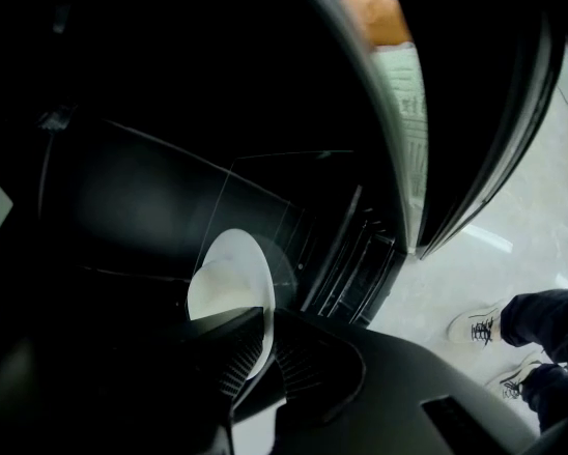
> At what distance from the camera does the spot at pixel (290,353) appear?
Estimated at 7.6 cm.
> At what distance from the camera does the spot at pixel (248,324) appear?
Estimated at 7.7 cm.
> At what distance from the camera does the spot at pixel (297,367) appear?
Estimated at 7.0 cm.
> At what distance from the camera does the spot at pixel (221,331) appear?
Estimated at 5.8 cm.
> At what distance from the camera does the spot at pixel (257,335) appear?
Estimated at 8.8 cm.
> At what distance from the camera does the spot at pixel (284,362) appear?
Estimated at 7.9 cm.
